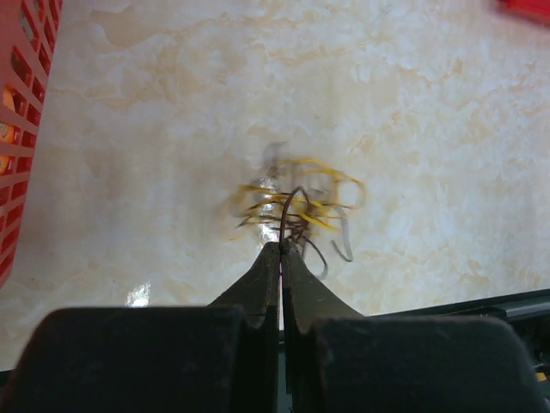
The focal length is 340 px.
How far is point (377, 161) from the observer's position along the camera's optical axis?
0.341m

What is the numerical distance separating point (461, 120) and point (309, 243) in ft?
0.782

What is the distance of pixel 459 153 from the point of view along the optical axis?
1.275 feet

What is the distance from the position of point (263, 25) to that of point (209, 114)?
3.63 inches

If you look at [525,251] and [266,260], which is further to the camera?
[525,251]

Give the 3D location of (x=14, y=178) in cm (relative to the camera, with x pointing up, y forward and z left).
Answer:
(1.5, 17.9, 14.3)

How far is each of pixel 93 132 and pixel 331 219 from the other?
0.212 meters

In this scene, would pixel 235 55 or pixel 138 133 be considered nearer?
pixel 138 133

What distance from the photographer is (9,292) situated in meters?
0.222

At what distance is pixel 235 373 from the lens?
3.9cm

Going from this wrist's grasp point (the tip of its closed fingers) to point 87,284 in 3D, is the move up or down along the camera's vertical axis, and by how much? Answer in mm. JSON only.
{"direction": "down", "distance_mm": 37}

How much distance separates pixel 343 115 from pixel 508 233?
289 mm

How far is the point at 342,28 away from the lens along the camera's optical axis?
1.040 ft

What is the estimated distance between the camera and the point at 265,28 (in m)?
0.286

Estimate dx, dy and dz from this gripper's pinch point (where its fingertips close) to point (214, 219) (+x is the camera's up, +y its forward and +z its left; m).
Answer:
(0.009, 0.127, 0.054)

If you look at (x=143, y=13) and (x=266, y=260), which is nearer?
(x=266, y=260)

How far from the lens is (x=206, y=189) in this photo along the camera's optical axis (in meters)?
0.273

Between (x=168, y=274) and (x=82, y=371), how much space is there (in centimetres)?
24.7

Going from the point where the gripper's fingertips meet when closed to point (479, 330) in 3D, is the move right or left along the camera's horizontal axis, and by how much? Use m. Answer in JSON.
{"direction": "right", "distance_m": 0.019}

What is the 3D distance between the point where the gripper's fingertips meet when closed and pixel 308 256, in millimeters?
169

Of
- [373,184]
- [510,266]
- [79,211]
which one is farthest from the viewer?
[510,266]

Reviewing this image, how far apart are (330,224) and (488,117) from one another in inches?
10.10

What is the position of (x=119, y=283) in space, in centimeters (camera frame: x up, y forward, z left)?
(-5.7, 25.0, 12.0)

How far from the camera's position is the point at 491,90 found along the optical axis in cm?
40.6

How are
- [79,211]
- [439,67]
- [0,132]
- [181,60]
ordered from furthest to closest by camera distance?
[439,67], [181,60], [79,211], [0,132]

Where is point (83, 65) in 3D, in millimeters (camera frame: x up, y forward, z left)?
(99, 233, 137)

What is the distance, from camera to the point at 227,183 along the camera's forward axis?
280 mm
